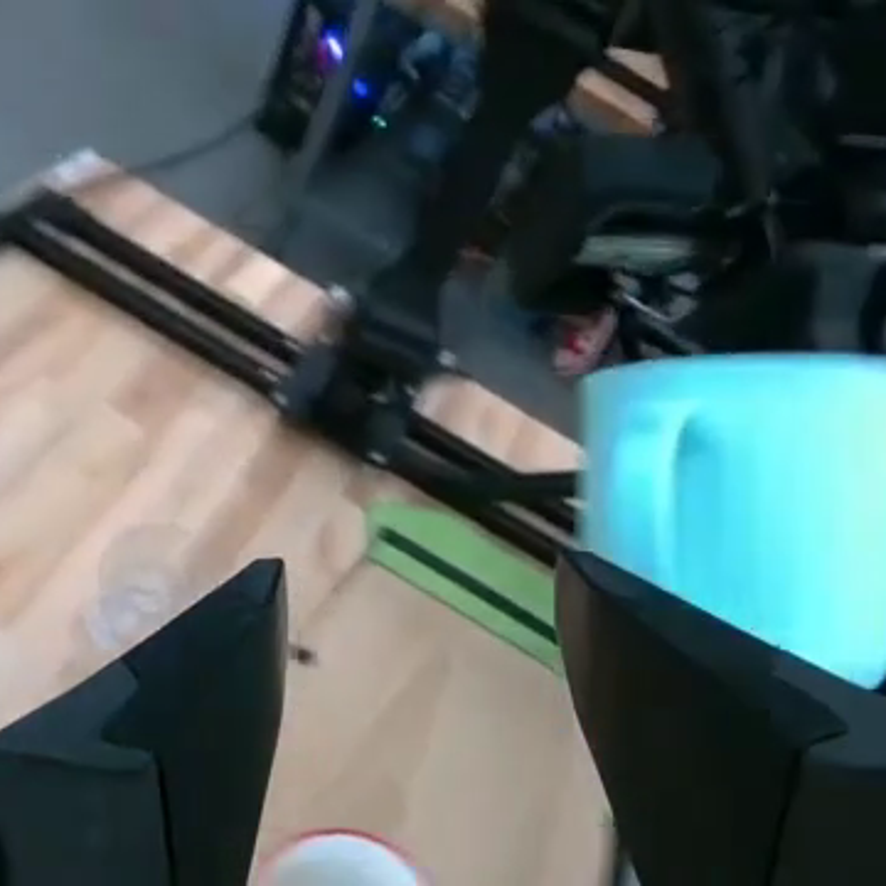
Q1. Would nudging the camera leftward bring the handle located at x=646, y=446 closer to the middle of the view?
A1. no

Q2. Taking min over x of the image's centre point and the mug located at x=744, y=444, which would be picked, the centre or the object?
A2. the centre

